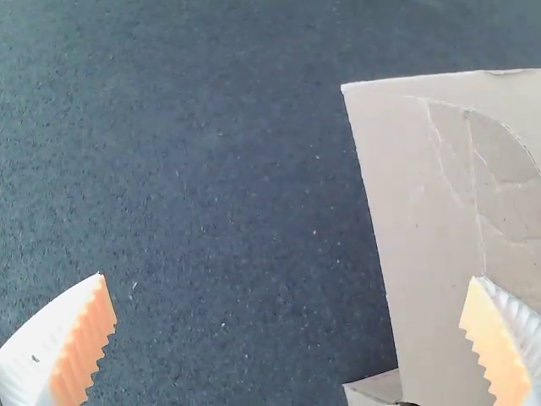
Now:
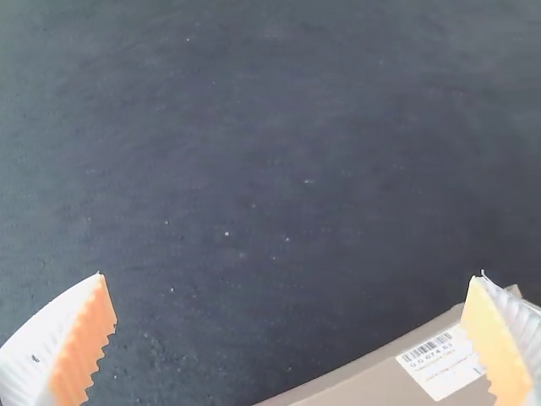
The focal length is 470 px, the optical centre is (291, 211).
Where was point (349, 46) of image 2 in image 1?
[497, 38]
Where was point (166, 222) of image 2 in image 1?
[315, 156]
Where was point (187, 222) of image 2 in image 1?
[339, 162]
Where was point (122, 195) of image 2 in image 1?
[266, 117]
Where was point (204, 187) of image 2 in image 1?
hidden
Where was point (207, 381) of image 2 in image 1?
[335, 341]
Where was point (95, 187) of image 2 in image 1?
[232, 101]
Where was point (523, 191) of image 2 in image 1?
out of view
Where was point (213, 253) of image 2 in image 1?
[364, 201]
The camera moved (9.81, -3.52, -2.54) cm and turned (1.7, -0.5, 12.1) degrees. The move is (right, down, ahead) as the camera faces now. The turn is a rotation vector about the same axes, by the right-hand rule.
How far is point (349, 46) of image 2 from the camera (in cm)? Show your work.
In image 1: (497, 38)
Lens distortion: too large to triangulate
Depth by eye ≈ 37.0 cm
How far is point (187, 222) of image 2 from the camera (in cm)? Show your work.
In image 1: (339, 162)
Lens distortion: small
Without the rotation = (339, 162) rotated by (-1.7, 0.5, -12.1) degrees = (333, 167)
Disparity in x = 333 - 187 = 146 px
Pixels from centre = 333 - 291 = 42 px
Depth = (focal length · move right - pixels from centre · move ahead) / disparity = (470 · 9.81 - 42 · (-2.54)) / 146 = (4610.7 - (-106.68)) / 146 = 4717.38 / 146 = 32.3 cm
